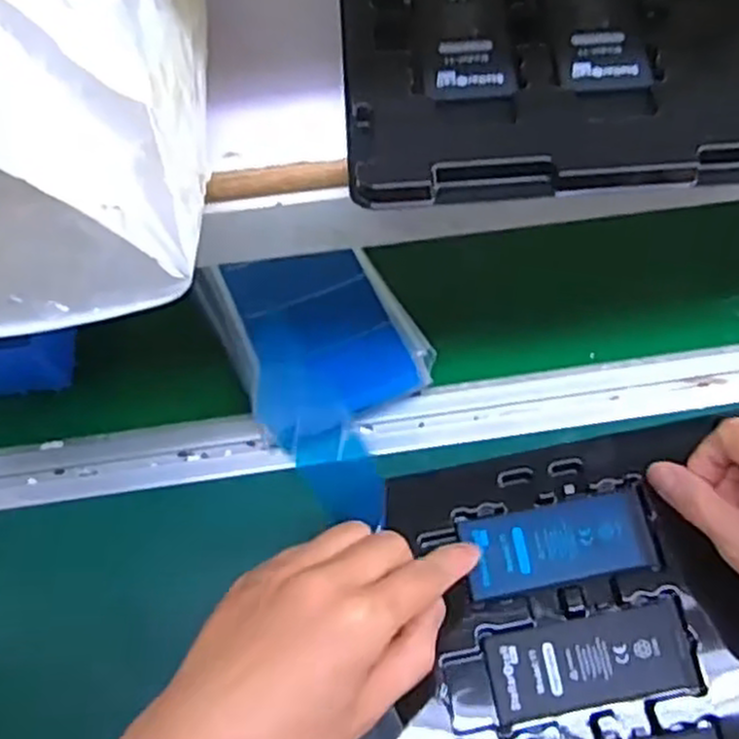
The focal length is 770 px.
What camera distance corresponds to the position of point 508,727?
1.174 ft

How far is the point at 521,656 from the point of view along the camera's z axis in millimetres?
372

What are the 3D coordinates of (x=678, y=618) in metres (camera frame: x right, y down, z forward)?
(0.157, 0.127, 0.370)

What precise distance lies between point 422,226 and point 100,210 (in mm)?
170

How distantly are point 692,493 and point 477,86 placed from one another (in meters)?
0.22

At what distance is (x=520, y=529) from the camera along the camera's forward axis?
40.3 centimetres

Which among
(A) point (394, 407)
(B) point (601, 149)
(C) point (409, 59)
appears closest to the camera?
(B) point (601, 149)

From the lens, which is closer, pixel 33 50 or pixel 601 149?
pixel 33 50

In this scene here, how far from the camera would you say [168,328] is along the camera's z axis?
0.58 metres

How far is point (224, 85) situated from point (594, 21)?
0.590ft

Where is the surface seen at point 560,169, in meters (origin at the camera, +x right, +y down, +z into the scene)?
(0.082, -0.084, 0.324)

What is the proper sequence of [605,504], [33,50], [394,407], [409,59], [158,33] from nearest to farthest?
[33,50] → [158,33] → [409,59] → [605,504] → [394,407]

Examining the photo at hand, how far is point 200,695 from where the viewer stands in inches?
10.63

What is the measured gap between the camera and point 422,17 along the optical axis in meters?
0.37

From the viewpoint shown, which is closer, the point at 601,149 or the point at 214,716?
the point at 214,716

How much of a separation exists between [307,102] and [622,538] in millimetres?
276

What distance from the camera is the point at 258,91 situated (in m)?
0.40

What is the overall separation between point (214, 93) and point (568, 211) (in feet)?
0.59

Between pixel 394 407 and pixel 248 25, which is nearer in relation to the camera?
pixel 248 25

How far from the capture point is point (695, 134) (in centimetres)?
32.4

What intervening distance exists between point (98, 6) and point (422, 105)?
142 millimetres

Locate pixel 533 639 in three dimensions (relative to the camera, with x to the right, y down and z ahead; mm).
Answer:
(83, 136, 375)

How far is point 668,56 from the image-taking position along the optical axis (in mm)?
349
